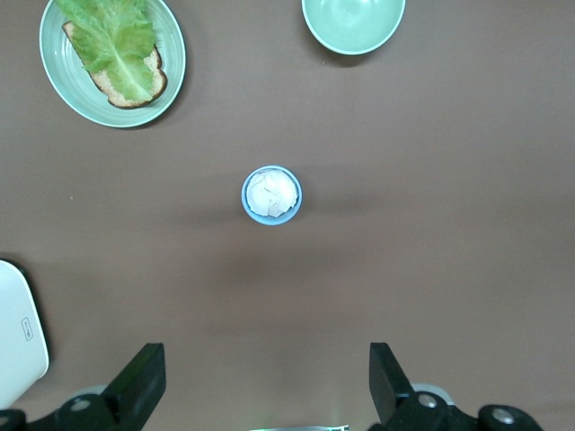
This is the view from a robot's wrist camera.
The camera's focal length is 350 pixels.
**Question:** I need to know which of the point at x=544, y=391 and the point at x=212, y=81 is farther from the camera.
**Answer:** The point at x=544, y=391.

**Question:** Work out how far the point at x=201, y=211 is from the camera's viewpoint.
**Answer:** 56.5 cm.

**Question:** is the point at x=484, y=278 closer than 30 cm to the camera
(Y/N)
**Answer:** N.

